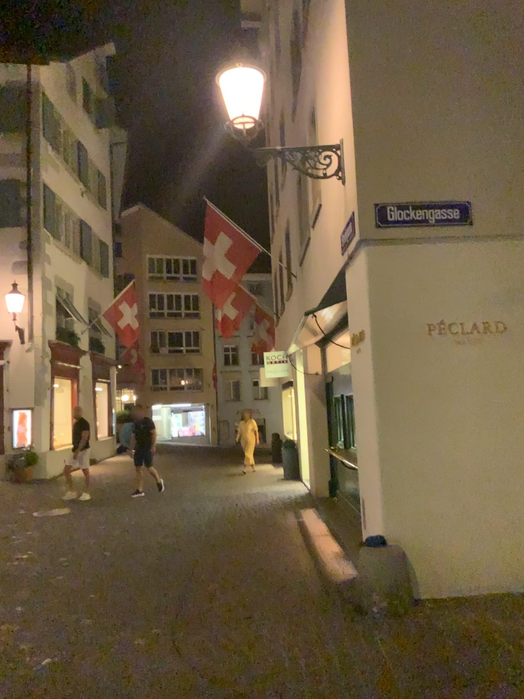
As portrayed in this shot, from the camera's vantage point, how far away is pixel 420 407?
485cm

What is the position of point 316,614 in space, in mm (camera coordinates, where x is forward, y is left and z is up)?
(4312, -412, -2016)

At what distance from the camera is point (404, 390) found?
4895mm

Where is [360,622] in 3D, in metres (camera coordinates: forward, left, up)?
(4.18, -0.71, -2.01)

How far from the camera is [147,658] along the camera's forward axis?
3.89 meters

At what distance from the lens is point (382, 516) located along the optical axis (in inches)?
195

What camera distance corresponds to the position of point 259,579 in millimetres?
4973

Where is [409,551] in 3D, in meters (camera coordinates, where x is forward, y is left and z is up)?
(4.92, -1.25, -1.77)

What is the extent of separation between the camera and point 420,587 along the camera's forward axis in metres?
4.93

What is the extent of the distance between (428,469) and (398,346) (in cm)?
105

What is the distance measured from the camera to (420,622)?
4.15 meters

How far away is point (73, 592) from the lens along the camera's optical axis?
483 cm

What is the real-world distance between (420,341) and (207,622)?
278 centimetres

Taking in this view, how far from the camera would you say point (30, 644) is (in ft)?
13.2
